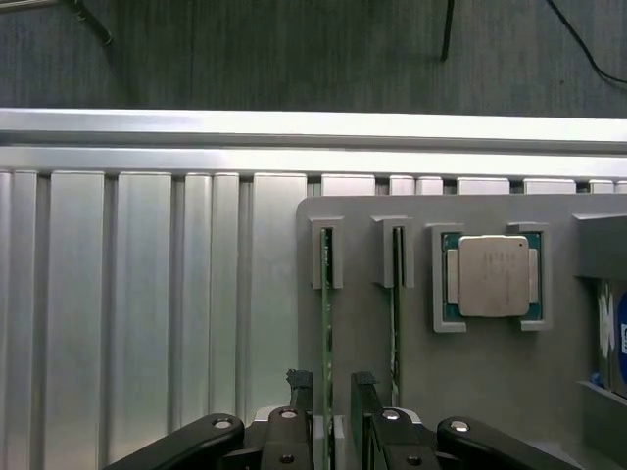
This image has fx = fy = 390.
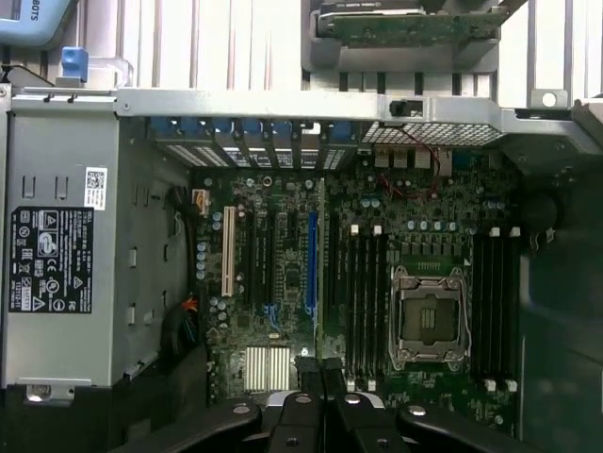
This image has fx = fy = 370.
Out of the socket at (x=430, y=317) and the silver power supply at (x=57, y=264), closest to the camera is the silver power supply.
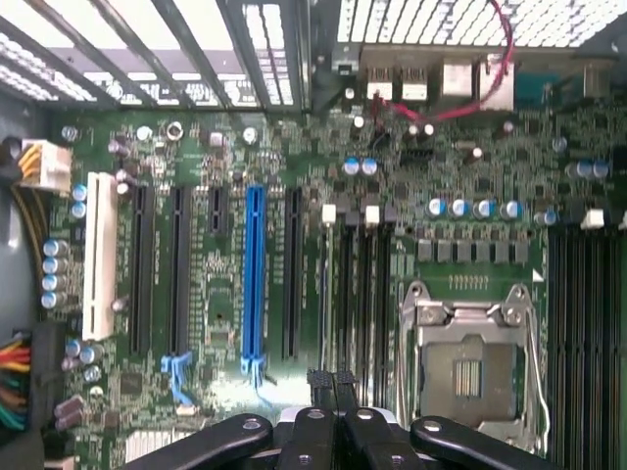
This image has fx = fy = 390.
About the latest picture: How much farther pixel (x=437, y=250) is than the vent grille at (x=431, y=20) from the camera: 5 cm.
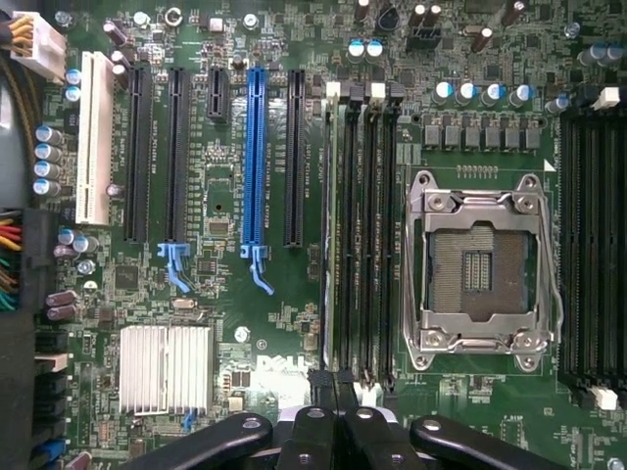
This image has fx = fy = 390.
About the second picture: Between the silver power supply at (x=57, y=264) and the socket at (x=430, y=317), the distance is 31 cm.
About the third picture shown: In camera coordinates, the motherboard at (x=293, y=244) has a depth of 21 cm.
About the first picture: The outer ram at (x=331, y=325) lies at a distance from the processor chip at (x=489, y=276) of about 9 cm.
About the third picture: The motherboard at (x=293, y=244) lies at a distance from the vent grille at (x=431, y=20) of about 12 cm.
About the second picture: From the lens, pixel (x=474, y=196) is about 37 cm away.
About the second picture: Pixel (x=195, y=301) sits 34 cm from the camera.
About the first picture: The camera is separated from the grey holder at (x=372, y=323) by 22 cm.
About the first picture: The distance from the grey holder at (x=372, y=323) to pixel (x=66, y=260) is 18 cm.
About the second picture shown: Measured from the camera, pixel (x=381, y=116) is 22 cm away.
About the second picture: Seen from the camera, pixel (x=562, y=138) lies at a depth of 24 cm.
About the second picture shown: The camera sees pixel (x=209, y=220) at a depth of 37 cm.
